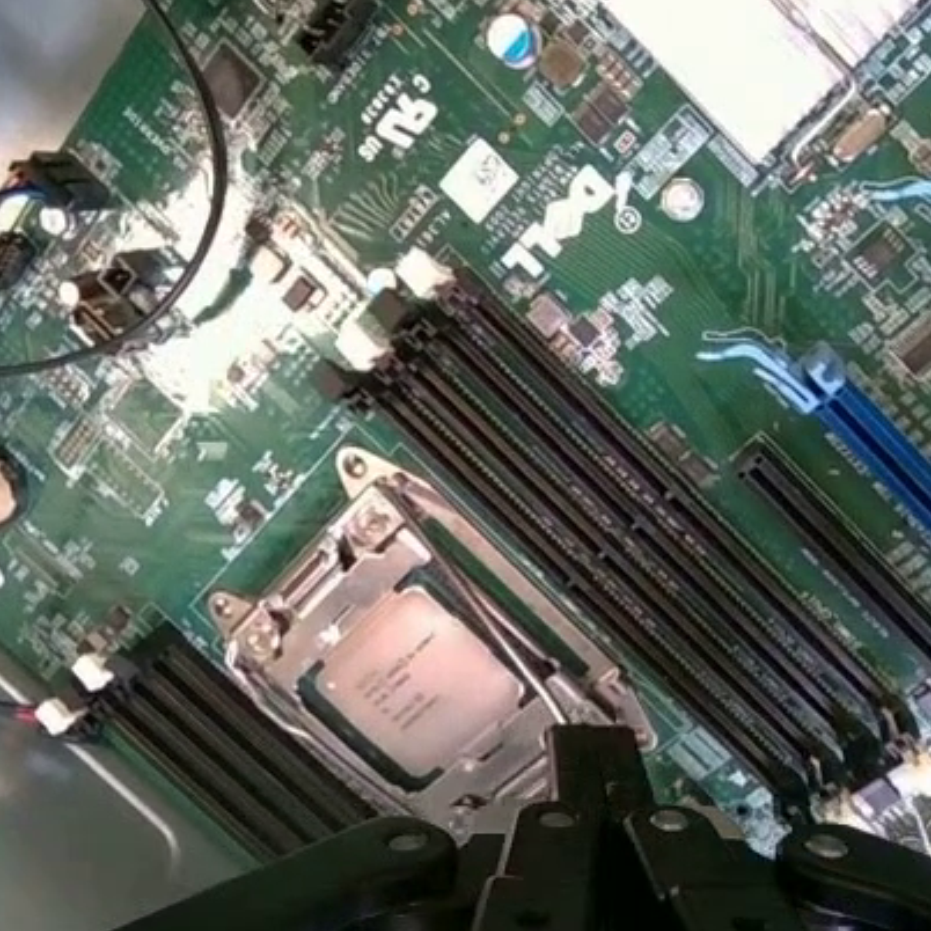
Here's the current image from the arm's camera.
How wide is the cpu, so I know how far to open the claw (inches)? Maybe 1.6 inches.
what is distance of the green motherboard to the camera
[inches] 7.3 inches or so.
How much distance separates the camera from the metal-framed socket (inches)? Roughly 8.8 inches from the viewpoint.
what's the real distance the green motherboard at pixel x=547, y=214 to the cpu at pixel x=413, y=672
[inches] Straight line: 4.3 inches.
